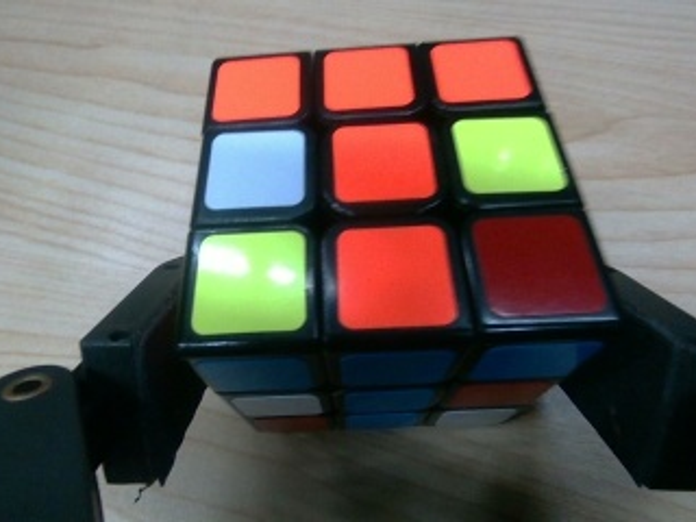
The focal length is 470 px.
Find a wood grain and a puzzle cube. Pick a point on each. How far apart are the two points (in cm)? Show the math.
Wood grain: pixel (40, 94), depth ≈ 16.9 cm
Puzzle cube: pixel (399, 303), depth ≈ 5.6 cm
Gap across the image ≈ 13.0 cm
Depth gap = 16.9 - 5.6 = 11.3 cm
Straight-line distance = sqrt(gap across the image^2 + depth gap^2) = sqrt(13.0^2 + 11.3^2) = 17.2 cm
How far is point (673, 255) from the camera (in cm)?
12.3
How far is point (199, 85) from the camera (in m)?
0.166
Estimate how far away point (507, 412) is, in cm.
8.3
